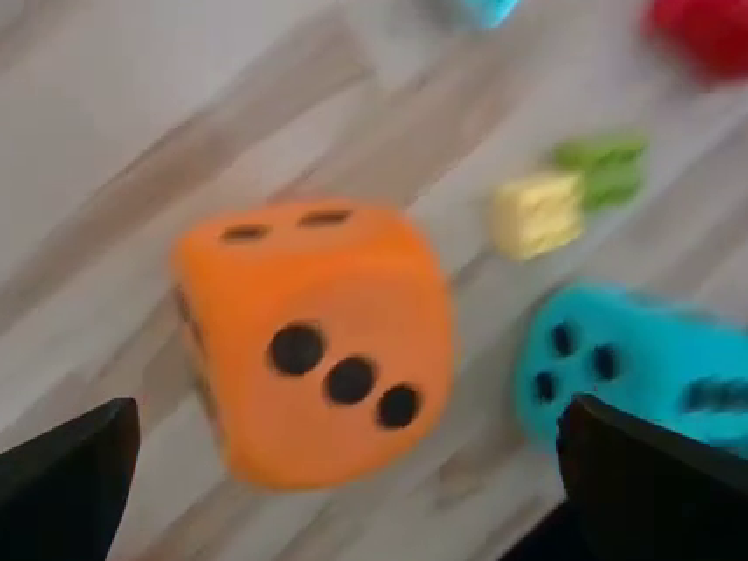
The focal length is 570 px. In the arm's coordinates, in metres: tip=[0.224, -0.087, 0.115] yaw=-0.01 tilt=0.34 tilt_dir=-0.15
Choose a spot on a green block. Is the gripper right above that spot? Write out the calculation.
Green block: pixel (607, 149)
Spot straight below the gripper: (269, 320)
Gap right in the image ≈ 0.174 m
Gap up in the image ≈ 0.033 m
Image right, in the arm's axes = (cos(yaw), sin(yaw)) = (cos(-0.01), sin(-0.01)) = (1.000, -0.010)
Image up, in the arm's axes = (-sin(yaw), cos(yaw)) = (0.010, 1.000)
Move = gap right · image right + gap up · image up = 0.174 · (1.000, -0.010) + 0.033 · (0.010, 1.000) = (0.174, 0.031) m
New position = tip + move = (0.224, -0.087) + (0.174, 0.031) = (0.398, -0.056) m
Distance to move = √(0.174² + 0.031²) = 0.177 m
Lined up (within 0.02 m)? 0.177 ≥ 0.02, so no
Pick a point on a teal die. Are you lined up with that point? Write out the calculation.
Teal die: pixel (692, 373)
Spot straight below the gripper: (269, 320)
Gap right in the image ≈ 0.179 m
Gap up in the image ≈ -0.049 m
Image right, in the arm's axes = (cos(yaw), sin(yaw)) = (cos(-0.01), sin(-0.01)) = (1.000, -0.010)
Image up, in the arm's axes = (-sin(yaw), cos(yaw)) = (0.010, 1.000)
Move = gap right · image right + gap up · image up = 0.179 · (1.000, -0.010) + (-0.049) · (0.010, 1.000) = (0.179, -0.051) m
New position = tip + move = (0.224, -0.087) + (0.179, -0.051) = (0.403, -0.138) m
Distance to move = √(0.179² + (-0.051)²) = 0.186 m
Lined up (within 0.02 m)? 0.186 ≥ 0.02, so no
